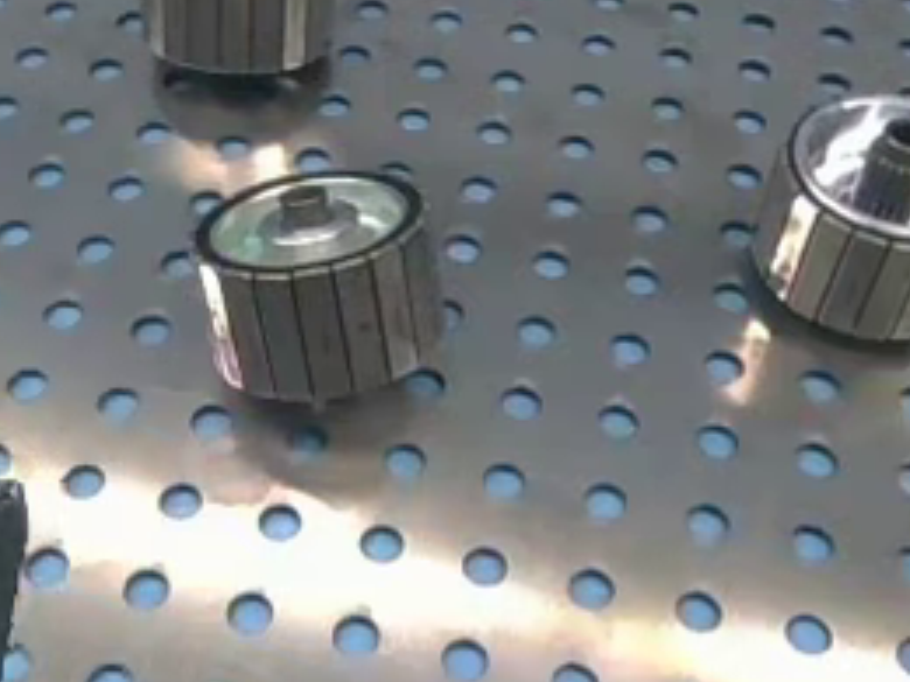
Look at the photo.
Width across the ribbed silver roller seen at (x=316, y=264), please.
37 millimeters.
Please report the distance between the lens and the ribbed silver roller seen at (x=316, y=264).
211 millimeters.
